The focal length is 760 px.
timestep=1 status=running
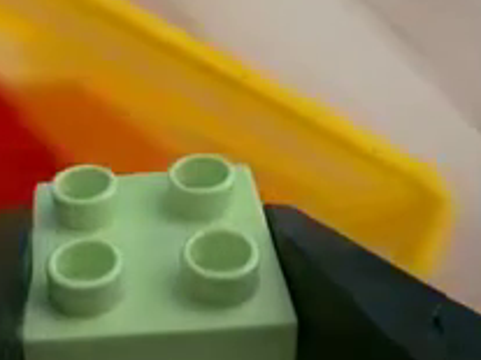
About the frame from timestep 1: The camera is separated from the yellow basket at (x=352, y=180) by 21.5cm.
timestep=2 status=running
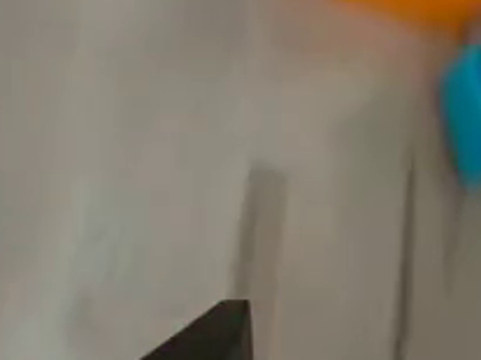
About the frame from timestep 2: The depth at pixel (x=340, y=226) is 19.8cm.
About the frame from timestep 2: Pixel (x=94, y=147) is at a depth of 19.4cm.
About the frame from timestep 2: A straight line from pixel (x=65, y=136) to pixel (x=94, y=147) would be 0.7cm long.
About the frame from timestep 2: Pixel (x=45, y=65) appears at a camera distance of 19.8cm.
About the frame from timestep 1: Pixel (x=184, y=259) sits 9.0cm from the camera.
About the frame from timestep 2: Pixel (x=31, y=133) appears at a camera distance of 19.3cm.
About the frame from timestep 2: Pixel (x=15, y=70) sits 19.7cm from the camera.
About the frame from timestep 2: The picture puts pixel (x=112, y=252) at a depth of 18.8cm.
